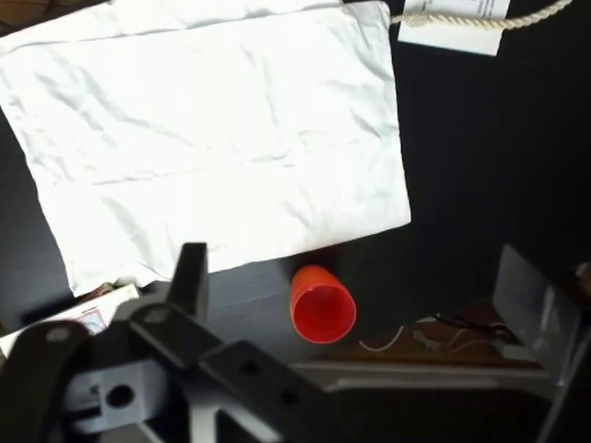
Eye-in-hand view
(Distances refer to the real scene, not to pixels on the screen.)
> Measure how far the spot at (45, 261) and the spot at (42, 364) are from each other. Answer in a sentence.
The real-world distance between the spot at (45, 261) and the spot at (42, 364) is approximately 66.4 centimeters.
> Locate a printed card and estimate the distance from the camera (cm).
(445, 38), 67.3 centimeters
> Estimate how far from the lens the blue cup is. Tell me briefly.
I don't see any blue cup in this image.
